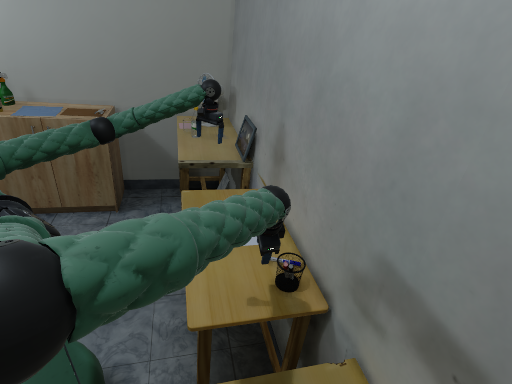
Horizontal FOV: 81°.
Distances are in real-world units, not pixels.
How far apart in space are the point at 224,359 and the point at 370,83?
1432mm

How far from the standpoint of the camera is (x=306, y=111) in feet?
3.607

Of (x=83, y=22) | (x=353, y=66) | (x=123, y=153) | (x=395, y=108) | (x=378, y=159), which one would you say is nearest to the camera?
(x=395, y=108)

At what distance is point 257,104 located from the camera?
5.756 feet

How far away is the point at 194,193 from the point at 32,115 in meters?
1.445

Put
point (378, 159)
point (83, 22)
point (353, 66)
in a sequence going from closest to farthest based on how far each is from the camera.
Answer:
point (378, 159), point (353, 66), point (83, 22)

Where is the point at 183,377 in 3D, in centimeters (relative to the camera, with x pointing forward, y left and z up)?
(141.2, 34.5, -88.3)

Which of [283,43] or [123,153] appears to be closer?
[283,43]

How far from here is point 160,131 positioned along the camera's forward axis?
266.5cm

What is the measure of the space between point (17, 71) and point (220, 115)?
6.405 feet

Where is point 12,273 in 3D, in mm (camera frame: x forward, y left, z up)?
(215, 177, -59)

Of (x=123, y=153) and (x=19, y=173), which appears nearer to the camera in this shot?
(x=19, y=173)

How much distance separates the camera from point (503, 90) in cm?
43.8

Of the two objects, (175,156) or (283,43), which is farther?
(175,156)

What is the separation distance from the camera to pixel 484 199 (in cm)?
46.9

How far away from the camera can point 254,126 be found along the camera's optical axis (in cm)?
178.4

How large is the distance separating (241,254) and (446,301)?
2.330ft

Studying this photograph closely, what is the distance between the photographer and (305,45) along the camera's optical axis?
43.09 inches

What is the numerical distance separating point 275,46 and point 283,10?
156 mm

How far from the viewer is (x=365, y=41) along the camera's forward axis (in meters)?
0.751

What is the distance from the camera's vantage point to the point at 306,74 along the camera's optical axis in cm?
109.2

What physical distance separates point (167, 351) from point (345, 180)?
4.222 ft

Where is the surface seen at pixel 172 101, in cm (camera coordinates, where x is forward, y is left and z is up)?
(122.9, 34.6, 37.5)
